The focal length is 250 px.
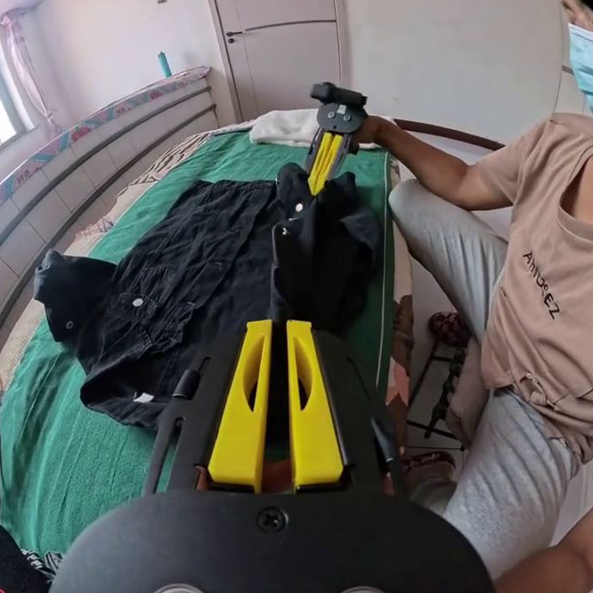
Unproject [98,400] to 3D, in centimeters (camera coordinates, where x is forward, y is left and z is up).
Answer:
(33.0, 35.2, -17.3)

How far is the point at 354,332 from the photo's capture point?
414mm

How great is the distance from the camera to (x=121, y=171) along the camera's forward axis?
4.797 feet

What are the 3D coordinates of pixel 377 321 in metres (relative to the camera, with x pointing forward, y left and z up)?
(0.427, -0.144, -0.042)

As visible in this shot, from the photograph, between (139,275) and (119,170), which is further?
(119,170)

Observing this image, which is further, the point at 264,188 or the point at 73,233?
the point at 73,233

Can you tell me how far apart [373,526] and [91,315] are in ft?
2.21

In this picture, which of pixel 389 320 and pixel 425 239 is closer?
pixel 389 320

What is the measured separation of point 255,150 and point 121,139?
1.29 metres

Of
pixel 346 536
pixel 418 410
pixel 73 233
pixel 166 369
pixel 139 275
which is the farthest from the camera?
pixel 73 233

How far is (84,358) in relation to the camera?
1.328ft

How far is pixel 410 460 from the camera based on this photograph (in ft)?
1.92

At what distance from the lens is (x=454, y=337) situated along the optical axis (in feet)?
2.75

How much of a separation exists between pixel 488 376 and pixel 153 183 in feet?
4.29

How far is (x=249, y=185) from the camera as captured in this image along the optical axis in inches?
29.02

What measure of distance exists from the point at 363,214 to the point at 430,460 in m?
0.71

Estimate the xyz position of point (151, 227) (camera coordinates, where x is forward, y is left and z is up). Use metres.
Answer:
(0.698, 0.448, 0.229)

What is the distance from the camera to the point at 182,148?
3.870ft

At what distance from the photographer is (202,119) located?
230.8 centimetres

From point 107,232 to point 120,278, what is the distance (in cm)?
36.9

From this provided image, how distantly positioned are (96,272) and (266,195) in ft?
1.69

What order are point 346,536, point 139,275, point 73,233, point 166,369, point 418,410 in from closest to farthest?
point 346,536
point 166,369
point 139,275
point 418,410
point 73,233

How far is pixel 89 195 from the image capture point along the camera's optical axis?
4.053 ft
